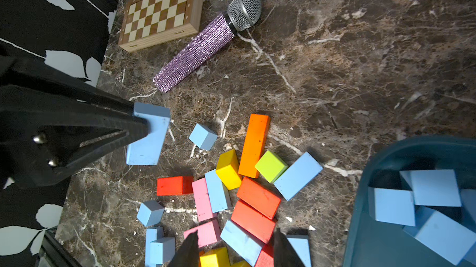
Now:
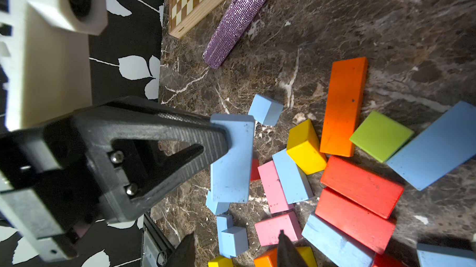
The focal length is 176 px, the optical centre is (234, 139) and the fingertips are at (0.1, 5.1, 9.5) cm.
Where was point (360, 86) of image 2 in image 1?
[264, 132]
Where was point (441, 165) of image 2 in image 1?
[297, 185]
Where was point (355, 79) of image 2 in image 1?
[261, 127]
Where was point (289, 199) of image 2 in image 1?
[214, 209]
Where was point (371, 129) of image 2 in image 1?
[266, 161]
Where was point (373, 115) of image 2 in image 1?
[268, 152]
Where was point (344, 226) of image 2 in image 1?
[248, 226]
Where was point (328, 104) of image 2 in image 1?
[246, 140]
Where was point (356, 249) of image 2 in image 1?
[254, 242]
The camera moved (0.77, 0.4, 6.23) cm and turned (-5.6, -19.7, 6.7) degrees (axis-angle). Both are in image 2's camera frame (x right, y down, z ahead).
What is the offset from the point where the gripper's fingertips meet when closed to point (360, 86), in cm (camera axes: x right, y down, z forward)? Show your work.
Same point in image 1: (264, 132)
Lens distortion: small
Without the rotation = (264, 132) rotated by (5.6, 19.7, -6.7) degrees = (331, 105)
Disparity in x = 331 - 360 = -29 px
Pixels from centre = 331 - 234 = 97 px
Depth = (focal length * move right - pixels from centre * move ahead) / disparity = (176 * 0.77 - 97 * 6.23) / (-29) = (135.52 - 604.31) / (-29) = -468.79 / (-29) = 16.2 cm
Right of the camera ~ 11.7 cm
Down from the camera ~ -4.6 cm
From the fingertips = (right, down, depth) - fingertips = (11.7, -4.6, 16.2) - (0.1, 5.1, 9.5) = (11.6, -9.7, 6.7) cm
Would the fingertips close on that exact spot? no
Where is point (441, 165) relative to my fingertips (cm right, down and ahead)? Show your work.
Same point in image 1: (297, 185)
Lens distortion: small
Without the rotation = (297, 185) rotated by (5.6, 19.7, -6.7) degrees = (381, 162)
Disparity in x = 381 - 441 = -60 px
Pixels from centre = 381 - 234 = 147 px
Depth = (focal length * move right - pixels from centre * move ahead) / disparity = (176 * 0.77 - 147 * 6.23) / (-60) = (135.52 - 915.81) / (-60) = -780.29 / (-60) = 13.0 cm
Right of the camera ~ 15.4 cm
Down from the camera ~ 1.8 cm
From the fingertips = (right, down, depth) - fingertips = (15.4, 1.8, 13.0) - (0.1, 5.1, 9.5) = (15.3, -3.3, 3.5) cm
Would the fingertips close on that exact spot? no
